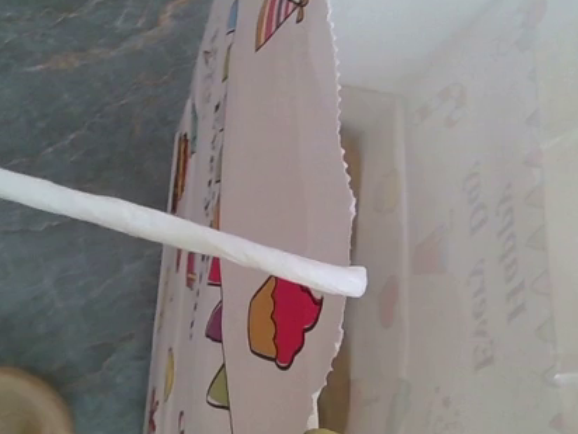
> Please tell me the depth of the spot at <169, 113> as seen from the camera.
37.7 cm
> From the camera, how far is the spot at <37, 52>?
35.9 cm
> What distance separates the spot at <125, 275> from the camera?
34.2 cm
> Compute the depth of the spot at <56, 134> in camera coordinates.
35.1 cm
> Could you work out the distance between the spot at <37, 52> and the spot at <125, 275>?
15.2 cm
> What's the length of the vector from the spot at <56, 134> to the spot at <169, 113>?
7.2 cm
